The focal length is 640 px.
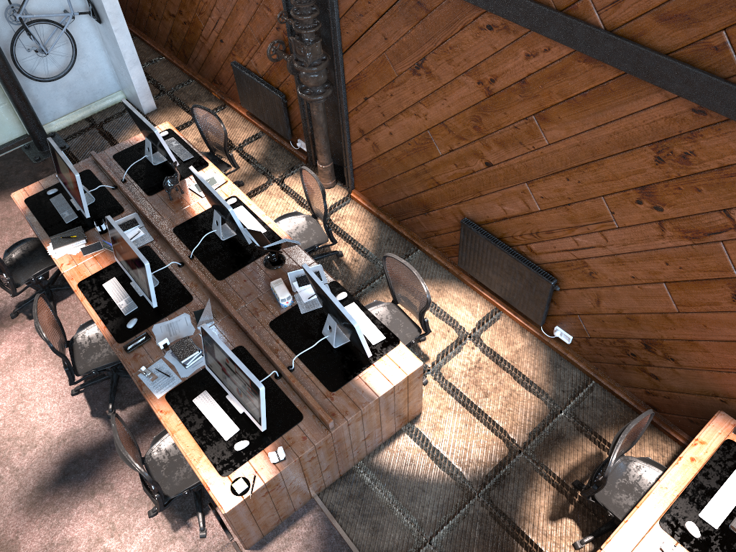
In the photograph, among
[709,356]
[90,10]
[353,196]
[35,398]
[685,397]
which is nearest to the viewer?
[709,356]

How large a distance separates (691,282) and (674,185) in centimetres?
71

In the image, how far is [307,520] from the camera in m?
4.78

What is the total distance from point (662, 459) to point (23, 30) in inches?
304

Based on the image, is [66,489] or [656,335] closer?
[656,335]

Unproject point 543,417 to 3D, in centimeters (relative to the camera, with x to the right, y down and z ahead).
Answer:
(144, 117, 523)

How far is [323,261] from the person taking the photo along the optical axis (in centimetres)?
648

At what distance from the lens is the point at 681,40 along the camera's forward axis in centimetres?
332

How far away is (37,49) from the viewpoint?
292 inches

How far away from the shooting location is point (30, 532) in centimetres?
483

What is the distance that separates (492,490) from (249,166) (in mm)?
4594

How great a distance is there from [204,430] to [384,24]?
3410 millimetres

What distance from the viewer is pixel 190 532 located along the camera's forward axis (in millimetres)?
4755

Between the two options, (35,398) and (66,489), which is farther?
(35,398)

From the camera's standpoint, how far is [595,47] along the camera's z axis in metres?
3.68

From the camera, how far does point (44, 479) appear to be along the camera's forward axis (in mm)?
5099

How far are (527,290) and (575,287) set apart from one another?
46 centimetres

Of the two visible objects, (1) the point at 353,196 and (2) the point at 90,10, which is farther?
(2) the point at 90,10

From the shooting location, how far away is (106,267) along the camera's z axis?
5.55 m

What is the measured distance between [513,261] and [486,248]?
0.30 m

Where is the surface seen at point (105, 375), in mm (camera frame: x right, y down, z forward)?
(-2301, 872, 5584)

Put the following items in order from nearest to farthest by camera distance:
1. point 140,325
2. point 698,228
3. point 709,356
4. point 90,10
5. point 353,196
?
point 698,228
point 709,356
point 140,325
point 353,196
point 90,10

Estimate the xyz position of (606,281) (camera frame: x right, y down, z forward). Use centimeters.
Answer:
(177, 4, 474)
